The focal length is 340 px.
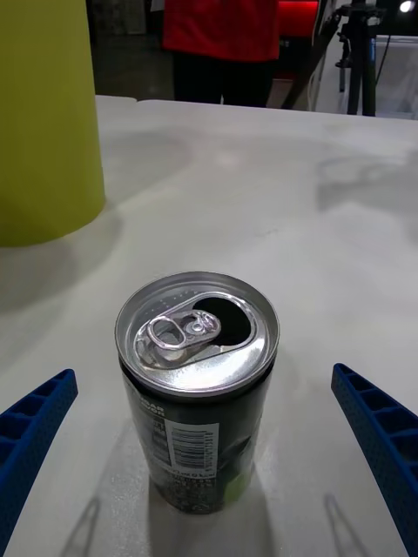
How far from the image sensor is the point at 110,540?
0.150 metres

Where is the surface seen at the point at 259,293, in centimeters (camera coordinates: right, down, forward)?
(1.8, 0.5, 12.1)

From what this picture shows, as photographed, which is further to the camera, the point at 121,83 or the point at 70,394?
the point at 121,83

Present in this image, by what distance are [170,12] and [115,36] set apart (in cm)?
464.7

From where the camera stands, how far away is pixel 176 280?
0.126 m

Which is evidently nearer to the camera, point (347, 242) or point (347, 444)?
point (347, 444)

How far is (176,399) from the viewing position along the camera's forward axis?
0.094 metres

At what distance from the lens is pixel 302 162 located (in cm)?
48.7

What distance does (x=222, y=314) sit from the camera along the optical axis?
0.114m

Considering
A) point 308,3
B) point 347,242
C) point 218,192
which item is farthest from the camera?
point 308,3

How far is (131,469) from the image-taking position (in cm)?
17.2

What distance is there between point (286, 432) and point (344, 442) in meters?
0.031

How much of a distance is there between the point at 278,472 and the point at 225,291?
110 millimetres

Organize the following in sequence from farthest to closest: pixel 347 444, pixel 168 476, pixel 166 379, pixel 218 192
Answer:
pixel 218 192
pixel 347 444
pixel 168 476
pixel 166 379

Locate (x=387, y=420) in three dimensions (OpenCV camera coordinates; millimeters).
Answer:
(59, 46, 111)

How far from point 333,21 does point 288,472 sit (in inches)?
53.05

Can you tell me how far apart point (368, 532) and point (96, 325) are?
0.198 meters

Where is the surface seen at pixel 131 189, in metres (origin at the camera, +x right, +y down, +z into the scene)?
(-0.093, -0.112, 0.418)

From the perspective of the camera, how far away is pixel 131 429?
0.617 ft

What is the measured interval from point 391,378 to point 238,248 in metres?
0.167

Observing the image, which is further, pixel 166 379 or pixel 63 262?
pixel 63 262

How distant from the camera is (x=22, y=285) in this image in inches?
11.04

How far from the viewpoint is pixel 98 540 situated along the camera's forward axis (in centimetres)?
15.0
